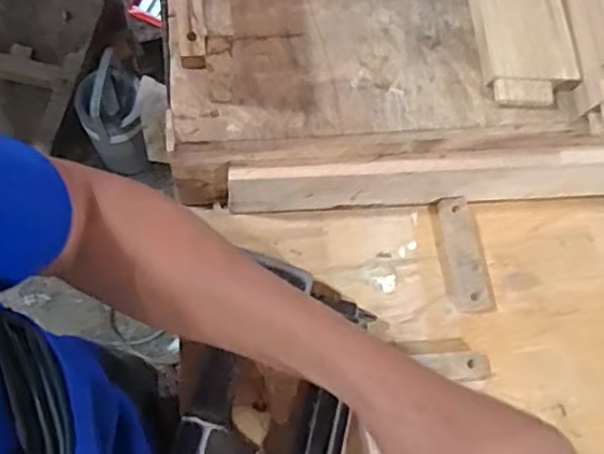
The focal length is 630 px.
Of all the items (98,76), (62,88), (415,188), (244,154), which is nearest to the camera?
(244,154)

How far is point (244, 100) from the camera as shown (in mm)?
533

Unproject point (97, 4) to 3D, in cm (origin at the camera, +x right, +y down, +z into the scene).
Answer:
(-56.8, -61.7, 166.4)

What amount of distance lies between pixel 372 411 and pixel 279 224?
1.111 feet

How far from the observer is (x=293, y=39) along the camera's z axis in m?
0.551

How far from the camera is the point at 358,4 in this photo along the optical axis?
0.571 metres

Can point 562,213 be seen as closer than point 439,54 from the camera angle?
No

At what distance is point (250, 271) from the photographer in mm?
372

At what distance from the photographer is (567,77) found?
1.782 feet

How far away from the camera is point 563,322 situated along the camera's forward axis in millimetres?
658

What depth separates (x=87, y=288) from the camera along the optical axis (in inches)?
16.29

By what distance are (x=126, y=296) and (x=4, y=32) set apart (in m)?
1.632

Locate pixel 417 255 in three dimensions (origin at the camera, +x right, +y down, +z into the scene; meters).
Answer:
(0.116, 0.028, 0.661)

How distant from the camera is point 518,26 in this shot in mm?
552

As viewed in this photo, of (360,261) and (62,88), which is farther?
(62,88)

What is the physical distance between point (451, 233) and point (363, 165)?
0.137 m

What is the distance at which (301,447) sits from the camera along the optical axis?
586 mm

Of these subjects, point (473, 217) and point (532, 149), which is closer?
point (532, 149)

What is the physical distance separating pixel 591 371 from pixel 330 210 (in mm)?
292

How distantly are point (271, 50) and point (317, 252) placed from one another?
0.212 meters

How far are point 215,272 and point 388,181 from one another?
10.81 inches

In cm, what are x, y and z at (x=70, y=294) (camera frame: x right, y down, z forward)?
(-52.9, 15.3, 139.1)

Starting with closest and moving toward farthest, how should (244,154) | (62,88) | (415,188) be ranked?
1. (244,154)
2. (415,188)
3. (62,88)
